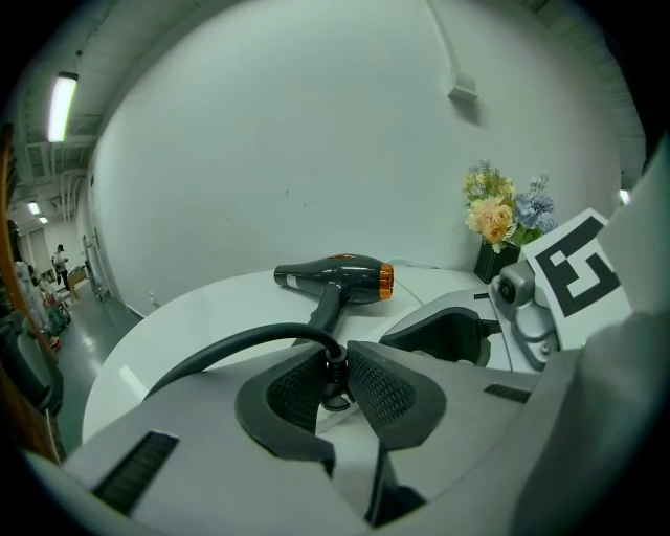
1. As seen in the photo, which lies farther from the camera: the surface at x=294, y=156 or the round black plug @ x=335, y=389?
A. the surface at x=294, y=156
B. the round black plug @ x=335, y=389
A.
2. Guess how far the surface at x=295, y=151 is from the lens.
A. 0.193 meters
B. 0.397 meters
B.
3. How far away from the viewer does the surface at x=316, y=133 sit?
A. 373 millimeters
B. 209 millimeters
A.
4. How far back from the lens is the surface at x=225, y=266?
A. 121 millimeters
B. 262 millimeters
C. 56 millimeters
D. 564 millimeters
D.
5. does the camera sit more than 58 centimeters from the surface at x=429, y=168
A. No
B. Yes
A.
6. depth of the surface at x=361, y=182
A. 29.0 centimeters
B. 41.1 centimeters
B.
